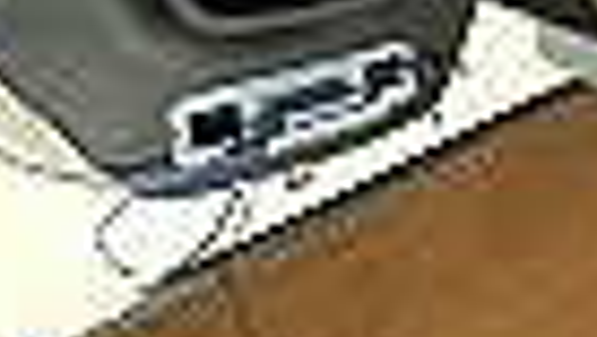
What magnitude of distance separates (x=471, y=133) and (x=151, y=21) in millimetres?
843

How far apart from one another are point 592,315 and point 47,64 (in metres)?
1.558

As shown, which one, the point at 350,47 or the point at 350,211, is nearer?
the point at 350,47

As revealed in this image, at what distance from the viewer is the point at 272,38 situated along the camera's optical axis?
1.973 feet

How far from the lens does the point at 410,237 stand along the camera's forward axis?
1306mm

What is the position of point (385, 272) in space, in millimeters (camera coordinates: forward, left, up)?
(1302, -144, -170)

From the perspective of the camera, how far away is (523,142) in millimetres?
1378

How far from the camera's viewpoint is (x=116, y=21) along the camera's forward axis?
0.535 meters

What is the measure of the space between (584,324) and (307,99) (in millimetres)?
1367

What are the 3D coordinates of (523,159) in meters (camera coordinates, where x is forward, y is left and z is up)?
(1.398, -0.410, 0.014)

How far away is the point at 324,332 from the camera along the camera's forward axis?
50.15 inches

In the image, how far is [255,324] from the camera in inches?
46.65

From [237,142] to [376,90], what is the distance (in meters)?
0.137

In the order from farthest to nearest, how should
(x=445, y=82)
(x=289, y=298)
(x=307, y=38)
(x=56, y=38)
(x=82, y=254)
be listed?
1. (x=289, y=298)
2. (x=82, y=254)
3. (x=445, y=82)
4. (x=307, y=38)
5. (x=56, y=38)

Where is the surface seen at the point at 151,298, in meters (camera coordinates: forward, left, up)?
(1.078, 0.179, -0.163)

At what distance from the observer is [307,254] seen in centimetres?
119.0

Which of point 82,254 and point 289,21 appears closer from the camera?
point 289,21

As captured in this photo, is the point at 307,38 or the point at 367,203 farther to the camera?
the point at 367,203

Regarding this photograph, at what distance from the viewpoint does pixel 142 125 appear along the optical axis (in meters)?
0.574

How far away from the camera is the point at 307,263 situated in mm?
1196

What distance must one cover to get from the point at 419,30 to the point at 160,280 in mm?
546

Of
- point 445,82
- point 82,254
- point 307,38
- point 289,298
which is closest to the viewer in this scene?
point 307,38

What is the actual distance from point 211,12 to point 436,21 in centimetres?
23.3
